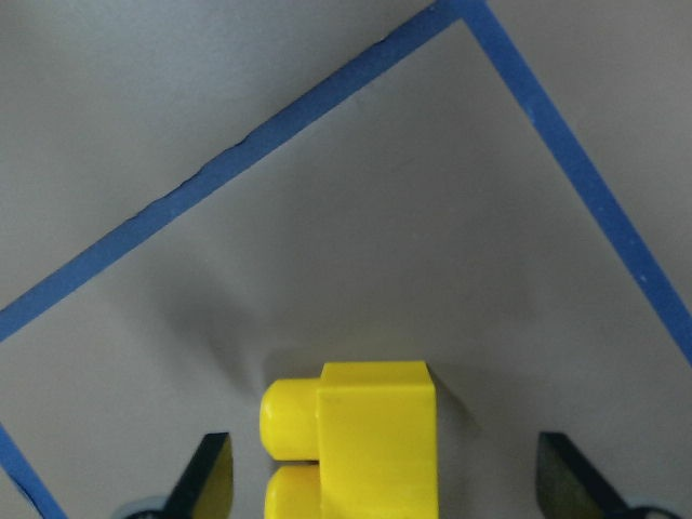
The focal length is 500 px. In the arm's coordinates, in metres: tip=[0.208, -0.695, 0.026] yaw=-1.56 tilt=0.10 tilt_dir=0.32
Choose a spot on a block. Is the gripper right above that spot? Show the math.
Block: pixel (362, 434)
Where the gripper would land: (387, 441)
Offset right in the picture ~ -0.008 m
Offset up in the picture ~ 0.003 m
Picture right, in the arm's axes = (cos(yaw), sin(yaw)) = (cos(-1.56), sin(-1.56)) = (0.011, -1.000)
Picture up, in the arm's axes = (-sin(yaw), cos(yaw)) = (1.000, 0.011)
Move = offset right * picture right + offset up * picture up = -0.008 * (0.011, -1.000) + 0.003 * (1.000, 0.011) = (0.003, 0.008) m
New position = tip + move = (0.208, -0.695) + (0.003, 0.008) = (0.211, -0.687) m
Length of the move = sqrt(0.003**2 + 0.008**2) = 0.009 m
Lined up (within 0.02 m)? 0.009 < 0.02, so yes
